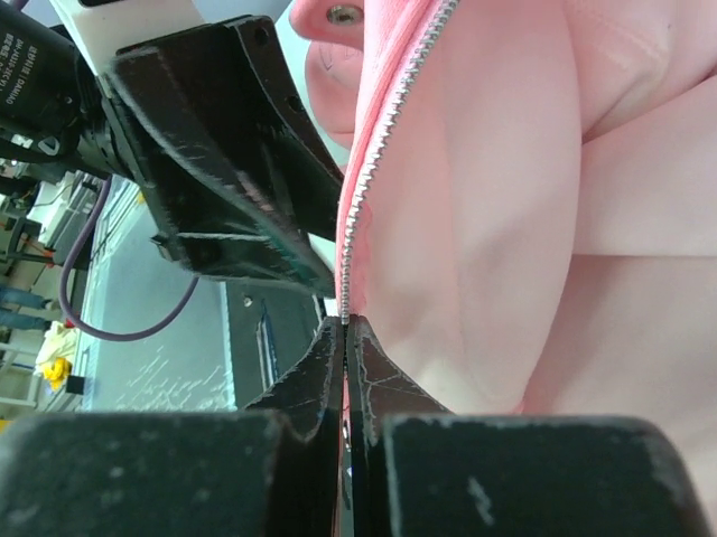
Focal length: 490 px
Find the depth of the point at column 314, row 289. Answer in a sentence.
That's 200 millimetres.

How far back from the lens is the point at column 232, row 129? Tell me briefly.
Depth: 216 millimetres.

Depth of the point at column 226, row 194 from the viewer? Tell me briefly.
Close to 191 millimetres.

